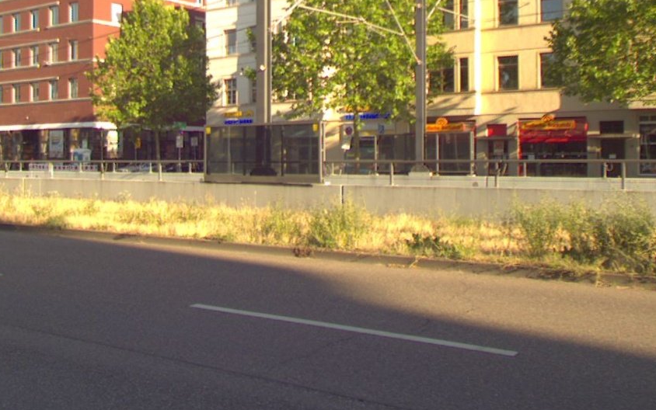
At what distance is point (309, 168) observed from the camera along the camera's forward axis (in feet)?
51.3

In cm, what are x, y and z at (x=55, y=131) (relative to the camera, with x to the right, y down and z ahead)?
(-2301, -597, 6295)

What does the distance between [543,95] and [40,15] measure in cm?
4299

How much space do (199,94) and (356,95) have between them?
11947 mm

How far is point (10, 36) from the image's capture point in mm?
65488

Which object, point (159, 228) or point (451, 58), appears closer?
point (159, 228)

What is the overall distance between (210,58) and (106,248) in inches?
1745

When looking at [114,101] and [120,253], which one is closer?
[120,253]

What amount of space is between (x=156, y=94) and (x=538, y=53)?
2171 centimetres

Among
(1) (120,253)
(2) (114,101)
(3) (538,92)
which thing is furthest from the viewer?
(2) (114,101)

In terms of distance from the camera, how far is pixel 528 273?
8.61m

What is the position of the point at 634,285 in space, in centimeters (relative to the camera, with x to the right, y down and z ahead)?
(294, 74, 808)

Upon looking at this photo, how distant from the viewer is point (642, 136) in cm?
4009

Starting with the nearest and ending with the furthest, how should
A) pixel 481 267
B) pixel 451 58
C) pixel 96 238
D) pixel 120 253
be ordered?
pixel 481 267 < pixel 120 253 < pixel 96 238 < pixel 451 58

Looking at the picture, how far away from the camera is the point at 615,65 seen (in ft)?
117

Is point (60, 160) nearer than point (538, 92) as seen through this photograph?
No

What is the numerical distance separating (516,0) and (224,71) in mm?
20315

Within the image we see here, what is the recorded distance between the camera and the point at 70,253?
418 inches

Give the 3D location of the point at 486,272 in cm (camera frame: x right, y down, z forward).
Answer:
(168, 70, 881)

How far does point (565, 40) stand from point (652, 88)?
4.20 meters

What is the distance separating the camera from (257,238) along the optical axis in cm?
1115

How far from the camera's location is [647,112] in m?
39.7

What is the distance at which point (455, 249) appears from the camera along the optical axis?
33.4 ft
